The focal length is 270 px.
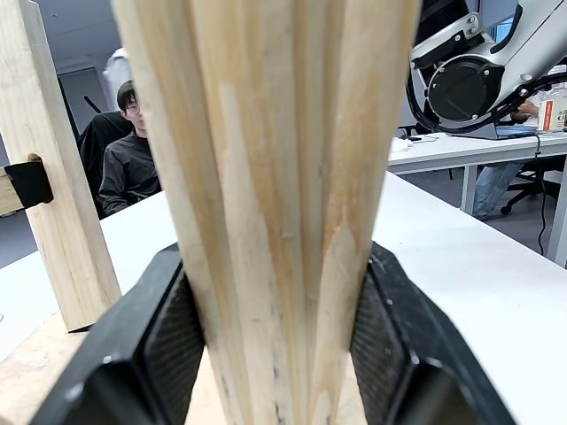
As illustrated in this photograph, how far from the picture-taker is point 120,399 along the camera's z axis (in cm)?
7.7

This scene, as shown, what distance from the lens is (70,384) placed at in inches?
2.61

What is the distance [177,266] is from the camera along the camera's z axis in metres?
0.06

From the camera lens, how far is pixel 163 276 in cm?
7.6
